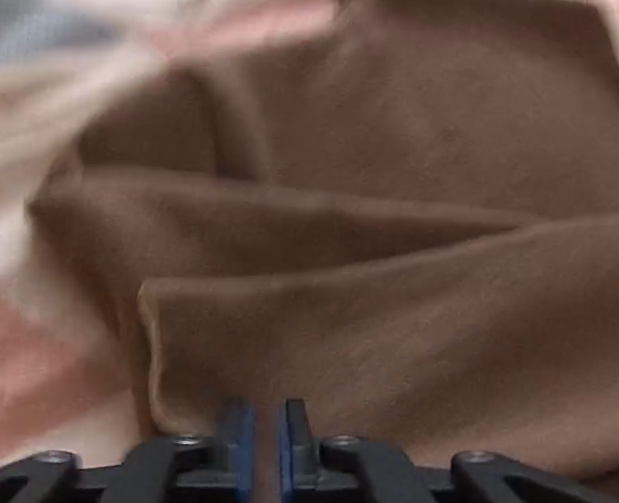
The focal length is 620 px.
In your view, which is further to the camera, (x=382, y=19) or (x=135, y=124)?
(x=382, y=19)

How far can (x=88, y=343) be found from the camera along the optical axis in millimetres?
179

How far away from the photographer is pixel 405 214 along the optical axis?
224 millimetres

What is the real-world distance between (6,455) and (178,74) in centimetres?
14.2

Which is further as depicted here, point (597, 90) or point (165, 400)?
point (597, 90)

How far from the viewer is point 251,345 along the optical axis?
181 millimetres

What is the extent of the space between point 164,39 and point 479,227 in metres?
0.15

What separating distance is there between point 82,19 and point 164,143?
7.6 centimetres

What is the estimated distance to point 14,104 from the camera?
0.642 ft

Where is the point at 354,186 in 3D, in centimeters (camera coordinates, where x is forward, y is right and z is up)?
(22.9, 1.7, 2.4)

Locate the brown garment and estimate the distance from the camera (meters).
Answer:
[414, 197], 0.235 meters

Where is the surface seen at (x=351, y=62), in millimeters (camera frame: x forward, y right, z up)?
(259, 19, 82)

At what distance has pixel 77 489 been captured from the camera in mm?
85

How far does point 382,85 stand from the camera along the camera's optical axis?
258 millimetres

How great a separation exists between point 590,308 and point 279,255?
0.414 feet

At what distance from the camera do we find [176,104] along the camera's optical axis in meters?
0.21

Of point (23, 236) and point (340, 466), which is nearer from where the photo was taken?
point (340, 466)

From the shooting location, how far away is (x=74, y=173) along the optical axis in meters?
0.19
